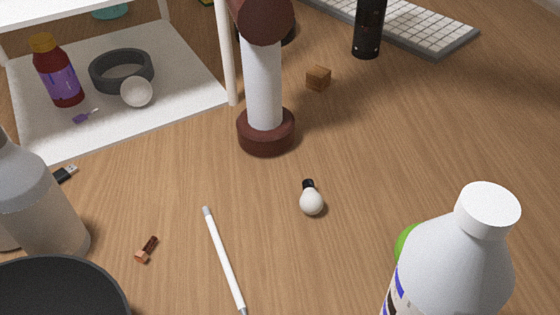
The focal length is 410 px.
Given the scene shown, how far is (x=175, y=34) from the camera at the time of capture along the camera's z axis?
2.401 feet

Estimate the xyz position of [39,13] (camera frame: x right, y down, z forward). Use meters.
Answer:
(-0.240, -0.144, 0.410)

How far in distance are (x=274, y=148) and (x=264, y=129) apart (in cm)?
2.7

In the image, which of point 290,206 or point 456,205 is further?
point 290,206

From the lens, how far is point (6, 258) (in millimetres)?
426

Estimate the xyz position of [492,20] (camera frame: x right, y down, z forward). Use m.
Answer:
(0.389, -0.250, 0.753)

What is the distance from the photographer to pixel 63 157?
1.705 ft

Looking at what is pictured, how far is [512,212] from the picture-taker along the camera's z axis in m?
0.21

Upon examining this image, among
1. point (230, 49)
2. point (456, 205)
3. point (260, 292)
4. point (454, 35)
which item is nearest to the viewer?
point (456, 205)

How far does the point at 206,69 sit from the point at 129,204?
271mm

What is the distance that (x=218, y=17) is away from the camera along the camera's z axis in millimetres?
499

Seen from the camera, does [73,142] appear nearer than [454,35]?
Yes

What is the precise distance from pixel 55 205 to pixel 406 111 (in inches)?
17.57

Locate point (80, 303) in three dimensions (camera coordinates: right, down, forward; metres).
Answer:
(-0.176, 0.129, 0.364)

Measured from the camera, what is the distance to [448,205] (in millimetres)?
462

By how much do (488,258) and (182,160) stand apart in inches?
15.02

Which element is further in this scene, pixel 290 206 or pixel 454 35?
pixel 454 35

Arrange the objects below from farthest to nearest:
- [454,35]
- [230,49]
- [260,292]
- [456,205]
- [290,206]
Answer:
[454,35] → [230,49] → [290,206] → [260,292] → [456,205]

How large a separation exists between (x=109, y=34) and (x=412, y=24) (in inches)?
21.20

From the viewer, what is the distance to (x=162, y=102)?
594 mm

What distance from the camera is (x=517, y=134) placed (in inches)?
21.28

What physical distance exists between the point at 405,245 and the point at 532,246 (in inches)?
9.38

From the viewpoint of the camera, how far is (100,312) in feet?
1.17
